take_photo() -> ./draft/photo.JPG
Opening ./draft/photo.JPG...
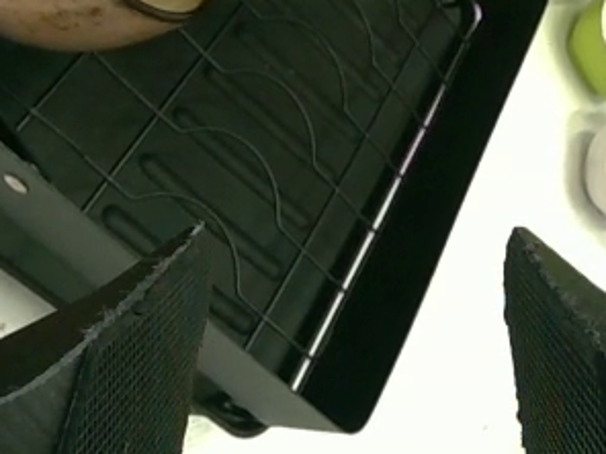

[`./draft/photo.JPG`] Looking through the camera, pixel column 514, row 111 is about 56.8 cm away.
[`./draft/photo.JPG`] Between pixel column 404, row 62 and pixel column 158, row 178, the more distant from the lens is pixel column 404, row 62.
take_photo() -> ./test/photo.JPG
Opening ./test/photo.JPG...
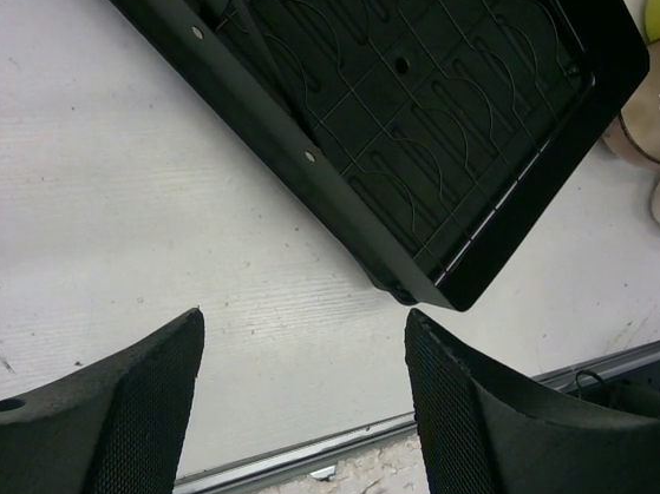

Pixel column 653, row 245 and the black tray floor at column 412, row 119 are 38.3 cm apart.
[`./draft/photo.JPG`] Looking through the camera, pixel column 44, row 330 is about 9.9 cm away.
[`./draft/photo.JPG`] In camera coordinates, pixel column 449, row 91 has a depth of 44.7 cm.
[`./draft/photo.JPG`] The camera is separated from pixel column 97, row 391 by 9.7 cm.
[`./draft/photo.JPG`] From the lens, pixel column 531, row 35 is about 42.3 cm away.
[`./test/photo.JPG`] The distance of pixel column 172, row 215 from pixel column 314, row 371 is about 17.8 cm.
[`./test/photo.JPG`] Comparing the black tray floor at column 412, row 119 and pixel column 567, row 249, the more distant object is pixel column 567, row 249.
